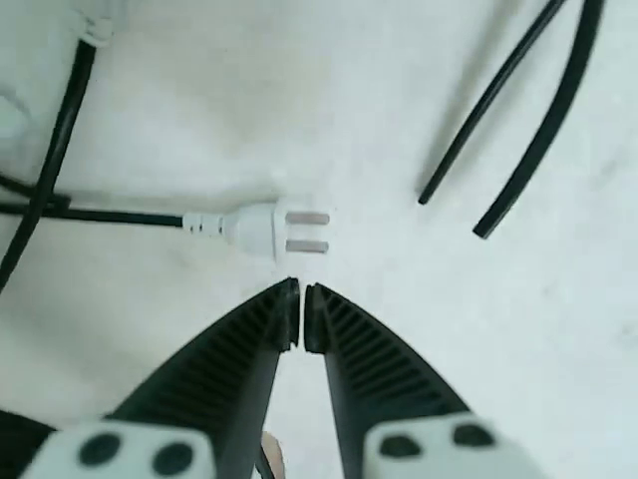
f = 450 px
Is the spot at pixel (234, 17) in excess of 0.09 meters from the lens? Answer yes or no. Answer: Yes.
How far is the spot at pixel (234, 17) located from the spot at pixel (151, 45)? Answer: 0.028 meters or so.
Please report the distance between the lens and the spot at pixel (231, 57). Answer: 0.139 meters, roughly.
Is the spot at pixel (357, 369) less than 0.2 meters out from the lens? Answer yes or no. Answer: Yes.
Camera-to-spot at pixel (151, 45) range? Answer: That's 0.139 meters.
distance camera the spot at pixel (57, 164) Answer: That's 0.160 meters.
